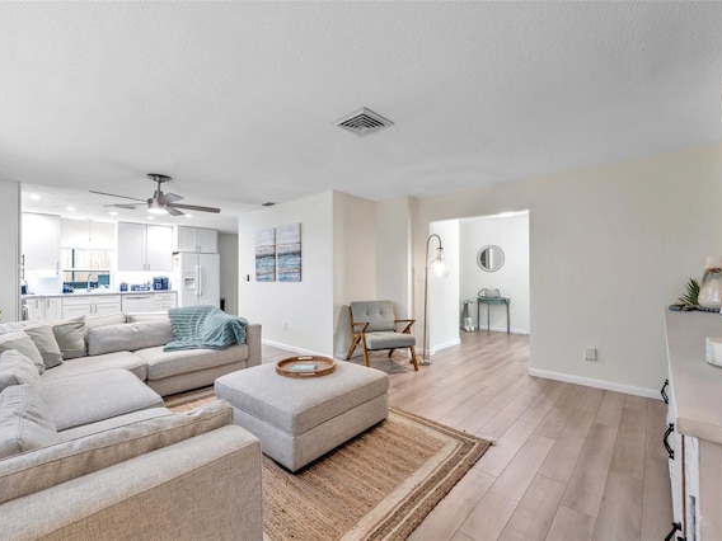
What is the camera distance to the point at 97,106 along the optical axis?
6.81ft

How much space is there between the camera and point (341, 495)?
173 centimetres

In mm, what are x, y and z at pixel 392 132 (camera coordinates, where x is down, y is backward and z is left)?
(-1085, -2534, -242)

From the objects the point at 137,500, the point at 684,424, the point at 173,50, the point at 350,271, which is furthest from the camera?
the point at 350,271

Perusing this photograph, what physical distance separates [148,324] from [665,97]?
4.73 meters

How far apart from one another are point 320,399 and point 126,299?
5738mm

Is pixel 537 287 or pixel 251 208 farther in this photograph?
pixel 251 208

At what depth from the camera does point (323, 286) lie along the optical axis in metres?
4.46

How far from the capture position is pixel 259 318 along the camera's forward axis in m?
5.54

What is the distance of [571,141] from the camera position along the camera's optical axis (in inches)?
108

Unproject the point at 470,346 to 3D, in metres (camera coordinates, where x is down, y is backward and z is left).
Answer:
(1.23, -5.28, -1.79)

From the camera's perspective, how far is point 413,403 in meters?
2.96

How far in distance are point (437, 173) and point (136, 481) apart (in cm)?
349

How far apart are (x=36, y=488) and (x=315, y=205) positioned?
159 inches

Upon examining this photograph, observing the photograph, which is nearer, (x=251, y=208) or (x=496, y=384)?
(x=496, y=384)

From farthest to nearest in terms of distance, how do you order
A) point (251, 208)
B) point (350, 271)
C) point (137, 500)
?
1. point (251, 208)
2. point (350, 271)
3. point (137, 500)

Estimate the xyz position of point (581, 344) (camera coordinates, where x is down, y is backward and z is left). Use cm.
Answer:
(79, -347, -234)

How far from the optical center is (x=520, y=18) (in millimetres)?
1424

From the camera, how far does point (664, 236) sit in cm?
304

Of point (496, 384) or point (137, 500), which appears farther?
point (496, 384)

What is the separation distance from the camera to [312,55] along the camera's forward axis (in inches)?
64.4

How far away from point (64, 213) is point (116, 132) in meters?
4.49

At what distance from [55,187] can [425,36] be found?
4.78 metres
